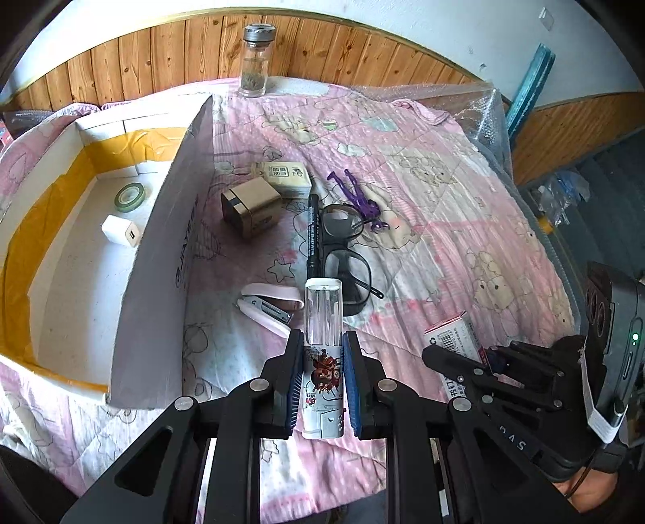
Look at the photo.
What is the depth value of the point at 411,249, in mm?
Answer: 321 mm.
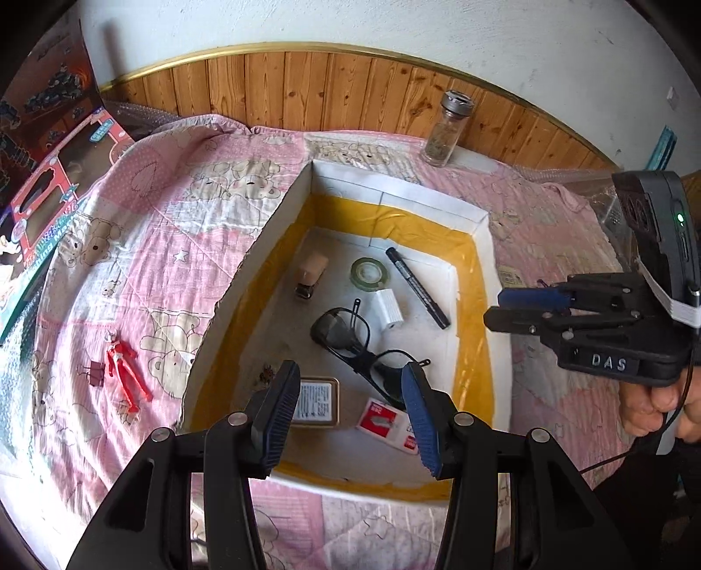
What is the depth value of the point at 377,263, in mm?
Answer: 360 mm.
